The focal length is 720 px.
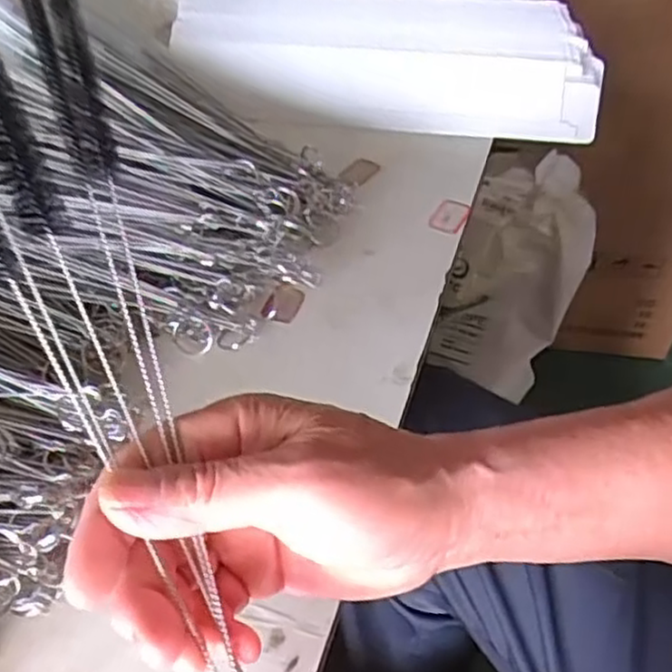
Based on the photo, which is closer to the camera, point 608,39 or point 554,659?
point 554,659

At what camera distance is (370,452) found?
0.772ft

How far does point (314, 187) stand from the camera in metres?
0.513

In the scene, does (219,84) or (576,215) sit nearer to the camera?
(219,84)

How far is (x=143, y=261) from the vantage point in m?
0.466

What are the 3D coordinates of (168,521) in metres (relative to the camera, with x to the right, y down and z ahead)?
(-0.052, 0.058, 0.222)

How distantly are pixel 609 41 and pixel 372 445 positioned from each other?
2.540 feet

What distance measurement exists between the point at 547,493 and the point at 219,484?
0.416ft

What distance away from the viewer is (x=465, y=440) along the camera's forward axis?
0.871ft

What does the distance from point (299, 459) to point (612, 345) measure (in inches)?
45.99

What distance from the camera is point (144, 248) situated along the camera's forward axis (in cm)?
46.8

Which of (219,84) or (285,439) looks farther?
(219,84)

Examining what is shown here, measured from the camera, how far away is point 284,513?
22.6 cm

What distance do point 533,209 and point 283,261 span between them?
59.5 cm

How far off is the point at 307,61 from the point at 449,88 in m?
0.117

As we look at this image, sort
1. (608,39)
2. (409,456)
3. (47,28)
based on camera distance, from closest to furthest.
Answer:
(409,456), (47,28), (608,39)

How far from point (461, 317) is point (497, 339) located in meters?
0.065

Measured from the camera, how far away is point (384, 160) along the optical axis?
597 millimetres

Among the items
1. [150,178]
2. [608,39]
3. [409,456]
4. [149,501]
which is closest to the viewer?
[149,501]

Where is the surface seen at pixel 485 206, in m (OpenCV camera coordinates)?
(0.204, -0.174, 0.979)

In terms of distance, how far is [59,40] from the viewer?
0.270 m

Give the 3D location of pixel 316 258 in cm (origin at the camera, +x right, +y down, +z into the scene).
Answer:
(-1.2, -5.2, 50.0)

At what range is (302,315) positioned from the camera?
471 mm
